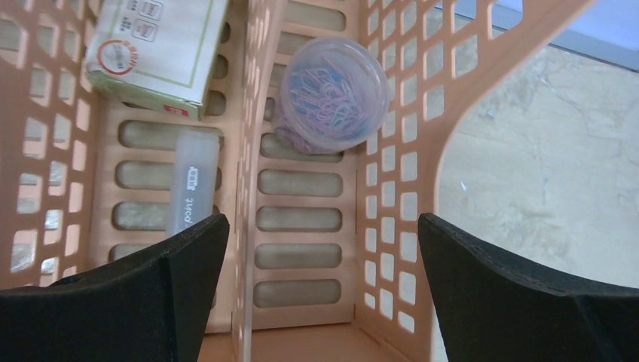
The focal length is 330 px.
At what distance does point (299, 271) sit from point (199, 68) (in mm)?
136

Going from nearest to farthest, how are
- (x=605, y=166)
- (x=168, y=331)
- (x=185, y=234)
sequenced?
(x=168, y=331), (x=185, y=234), (x=605, y=166)

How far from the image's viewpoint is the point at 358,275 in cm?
22.8

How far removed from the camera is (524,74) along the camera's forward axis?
294 mm

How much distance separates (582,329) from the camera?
0.182 feet

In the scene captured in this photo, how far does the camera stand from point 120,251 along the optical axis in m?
0.184

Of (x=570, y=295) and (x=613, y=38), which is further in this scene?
(x=613, y=38)

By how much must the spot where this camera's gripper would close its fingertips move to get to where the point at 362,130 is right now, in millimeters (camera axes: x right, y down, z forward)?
(22, -47, 34)

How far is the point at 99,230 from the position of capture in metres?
0.181

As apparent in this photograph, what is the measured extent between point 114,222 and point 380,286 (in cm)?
15.9

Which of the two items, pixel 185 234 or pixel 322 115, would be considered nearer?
pixel 185 234

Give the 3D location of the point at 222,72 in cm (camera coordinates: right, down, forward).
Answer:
(-6.6, -7.3, 20.9)

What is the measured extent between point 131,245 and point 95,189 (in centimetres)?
3.7

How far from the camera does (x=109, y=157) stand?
18.5 centimetres

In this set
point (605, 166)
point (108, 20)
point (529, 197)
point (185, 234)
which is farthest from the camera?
point (605, 166)

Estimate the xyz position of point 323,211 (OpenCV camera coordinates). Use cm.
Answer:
(-0.1, 1.7, 22.4)

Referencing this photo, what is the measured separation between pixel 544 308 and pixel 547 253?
27.2 cm

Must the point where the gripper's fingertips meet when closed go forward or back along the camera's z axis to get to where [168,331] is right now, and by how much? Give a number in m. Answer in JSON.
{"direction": "back", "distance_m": 0.056}

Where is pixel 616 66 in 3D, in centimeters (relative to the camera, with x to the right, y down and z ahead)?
(29.9, -12.3, 33.4)

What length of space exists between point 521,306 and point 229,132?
0.182 meters

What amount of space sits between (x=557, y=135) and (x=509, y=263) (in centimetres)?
27.9

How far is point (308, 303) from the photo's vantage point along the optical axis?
21.6cm

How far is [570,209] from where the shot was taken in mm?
300

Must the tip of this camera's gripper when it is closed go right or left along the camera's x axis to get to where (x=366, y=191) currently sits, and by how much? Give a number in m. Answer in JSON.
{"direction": "right", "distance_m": 0.029}

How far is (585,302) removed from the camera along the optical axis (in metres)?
0.054

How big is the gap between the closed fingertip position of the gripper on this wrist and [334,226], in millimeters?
77

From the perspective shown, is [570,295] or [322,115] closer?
[570,295]
